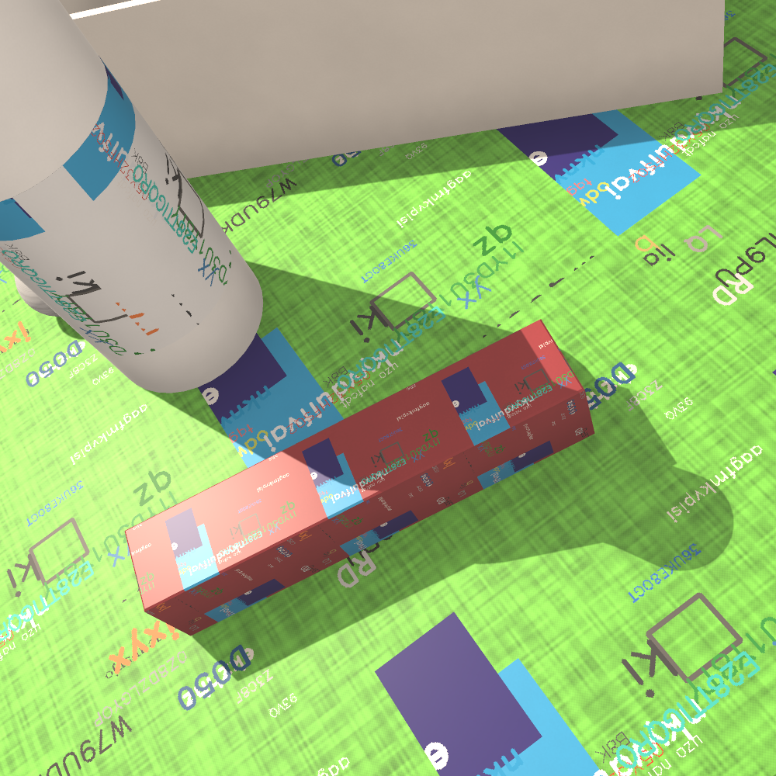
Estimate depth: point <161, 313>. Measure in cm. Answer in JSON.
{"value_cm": 43.1}

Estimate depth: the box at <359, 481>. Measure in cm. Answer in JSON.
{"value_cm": 38.3}

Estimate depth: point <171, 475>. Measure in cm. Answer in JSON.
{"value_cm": 46.3}

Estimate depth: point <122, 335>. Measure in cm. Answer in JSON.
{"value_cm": 43.7}

